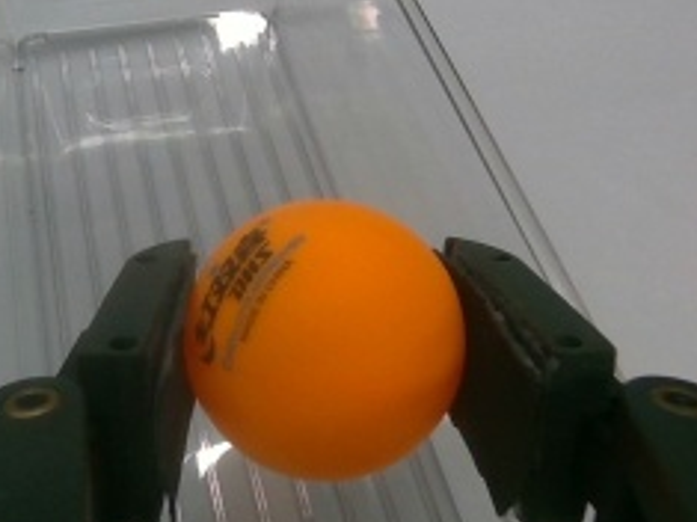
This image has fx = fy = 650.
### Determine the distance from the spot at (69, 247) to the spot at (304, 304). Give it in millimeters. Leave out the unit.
127

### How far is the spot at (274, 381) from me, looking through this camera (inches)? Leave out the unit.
3.0

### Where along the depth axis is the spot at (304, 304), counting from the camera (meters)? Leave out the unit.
0.075

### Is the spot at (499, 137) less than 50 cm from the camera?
yes

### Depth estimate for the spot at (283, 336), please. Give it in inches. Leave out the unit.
3.0

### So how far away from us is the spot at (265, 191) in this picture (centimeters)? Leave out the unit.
20.0

